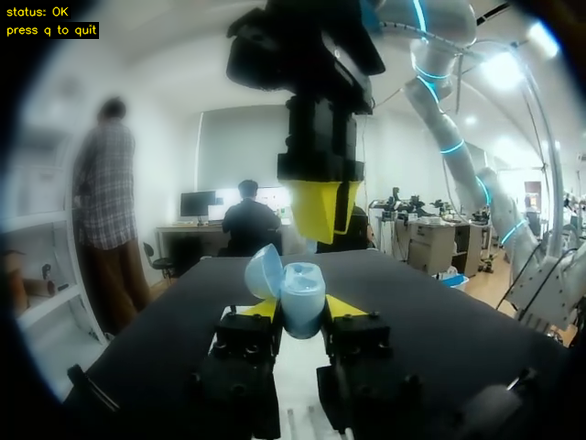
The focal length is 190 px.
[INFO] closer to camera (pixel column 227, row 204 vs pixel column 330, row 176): pixel column 330, row 176
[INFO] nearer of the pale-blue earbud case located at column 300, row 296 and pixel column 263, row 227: pale-blue earbud case located at column 300, row 296
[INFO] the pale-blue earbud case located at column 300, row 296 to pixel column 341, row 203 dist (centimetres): 7
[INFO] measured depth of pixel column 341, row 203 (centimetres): 13
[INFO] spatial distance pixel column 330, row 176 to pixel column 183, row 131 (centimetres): 326
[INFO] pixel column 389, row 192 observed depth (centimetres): 277
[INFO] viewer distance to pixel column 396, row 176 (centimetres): 274
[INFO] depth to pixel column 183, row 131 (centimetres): 235
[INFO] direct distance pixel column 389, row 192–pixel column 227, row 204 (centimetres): 240
